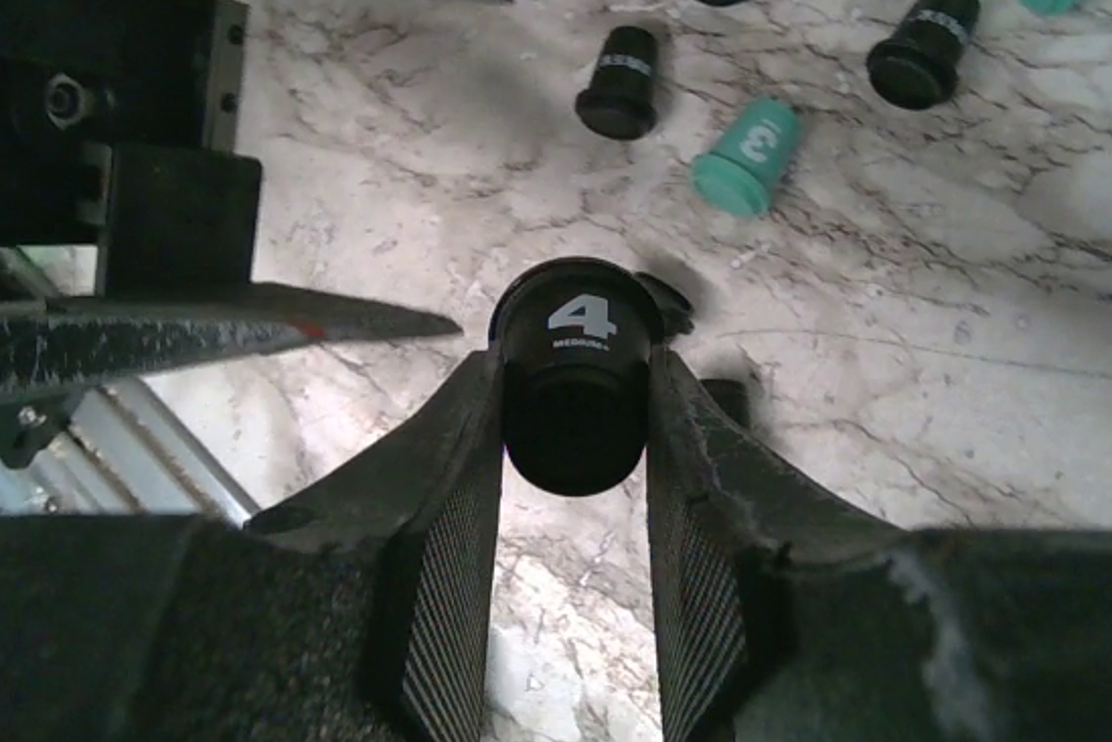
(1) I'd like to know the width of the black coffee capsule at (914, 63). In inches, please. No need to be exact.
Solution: 1
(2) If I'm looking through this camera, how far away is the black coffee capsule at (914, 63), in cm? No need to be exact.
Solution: 30
